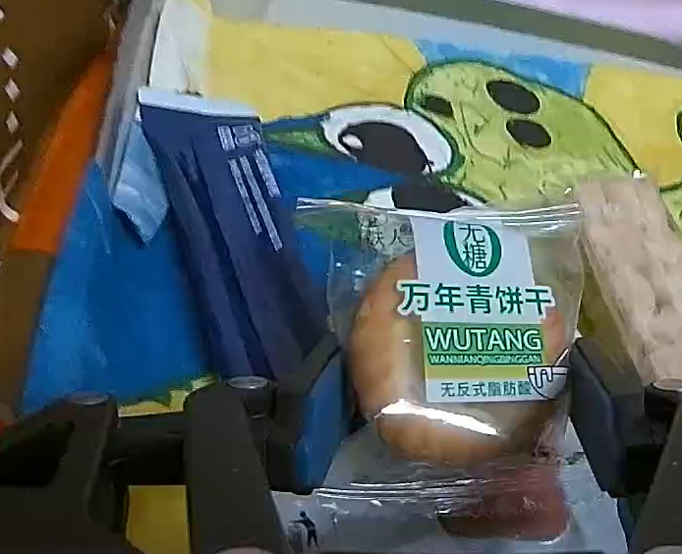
Input: Give me the depth of the spot at (502, 34). (Unit: millimetres) Digits only.
Output: 317
Input: How far back from the lens is the spot at (613, 245) in millimetres? Digits only.
Output: 220
Input: Need depth of the spot at (302, 234) from the camera. (Unit: millimetres) Digits only.
Output: 227
